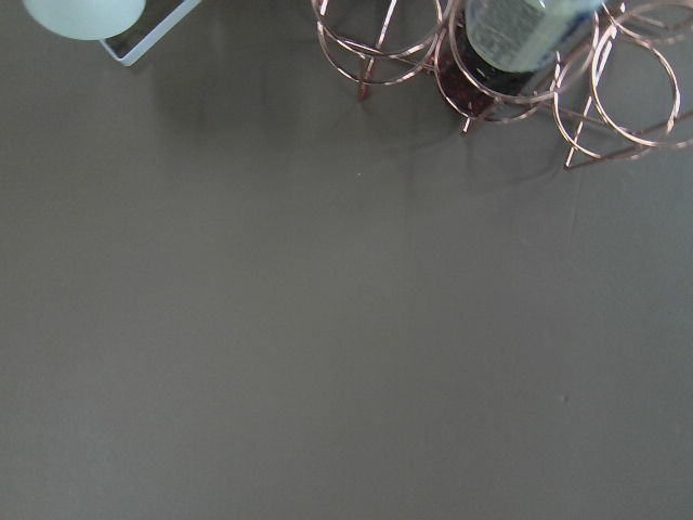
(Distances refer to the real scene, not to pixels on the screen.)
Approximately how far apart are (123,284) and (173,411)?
0.123 m

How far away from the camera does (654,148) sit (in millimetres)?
430

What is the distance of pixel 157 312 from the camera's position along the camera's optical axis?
0.450 m

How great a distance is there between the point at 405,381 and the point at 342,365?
58mm

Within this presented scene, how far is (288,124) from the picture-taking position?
1.431 feet

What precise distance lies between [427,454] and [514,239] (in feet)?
0.677

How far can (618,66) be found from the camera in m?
0.427

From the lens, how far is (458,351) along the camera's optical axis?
0.446 metres

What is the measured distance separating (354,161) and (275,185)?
7.2 centimetres

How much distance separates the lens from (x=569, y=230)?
1.433ft

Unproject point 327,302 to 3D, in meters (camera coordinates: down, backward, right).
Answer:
(0.035, -0.446, -0.017)

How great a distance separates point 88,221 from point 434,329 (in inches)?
12.64

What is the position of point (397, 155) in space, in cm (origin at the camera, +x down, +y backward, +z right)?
(-9.3, -43.6, 4.4)

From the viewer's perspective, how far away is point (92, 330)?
452 millimetres

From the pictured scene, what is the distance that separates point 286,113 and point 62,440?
0.360 metres

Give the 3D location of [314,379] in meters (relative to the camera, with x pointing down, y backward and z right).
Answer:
(0.104, -0.451, -0.029)

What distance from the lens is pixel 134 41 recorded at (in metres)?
0.432

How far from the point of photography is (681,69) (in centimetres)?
42.5
